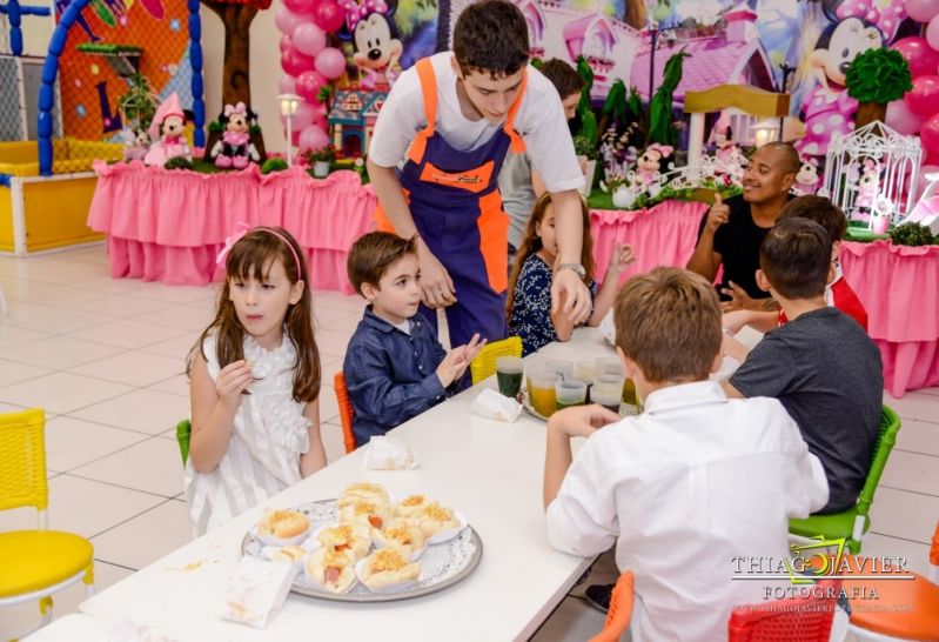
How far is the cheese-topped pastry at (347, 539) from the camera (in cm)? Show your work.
Edges: (319, 530), (370, 549)
Physical size: about 8.7 cm
Apparent size = sqrt((370 - 319)^2 + (549 - 530)^2) = 54 px
Focal length: about 950 px
Depth = focal length * physical size / apparent size = 950 * 8.7 / 54 = 153.1 cm
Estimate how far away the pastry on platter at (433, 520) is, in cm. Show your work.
Edges: (424, 505), (447, 532)
Physical size: about 6.1 cm
Apparent size = sqrt((447 - 424)^2 + (532 - 505)^2) = 35 px
Depth = focal length * physical size / apparent size = 950 * 6.1 / 35 = 165.6 cm
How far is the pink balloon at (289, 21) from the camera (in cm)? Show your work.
Edges: (277, 5), (307, 19)
Physical size: about 28.3 cm
Apparent size = sqrt((307 - 277)^2 + (19 - 5)^2) = 33 px
Depth = focal length * physical size / apparent size = 950 * 28.3 / 33 = 814.7 cm
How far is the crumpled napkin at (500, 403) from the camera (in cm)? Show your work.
Edges: (475, 398), (520, 415)
Physical size: about 11.5 cm
Apparent size = sqrt((520 - 475)^2 + (415 - 398)^2) = 48 px
Depth = focal length * physical size / apparent size = 950 * 11.5 / 48 = 227.6 cm
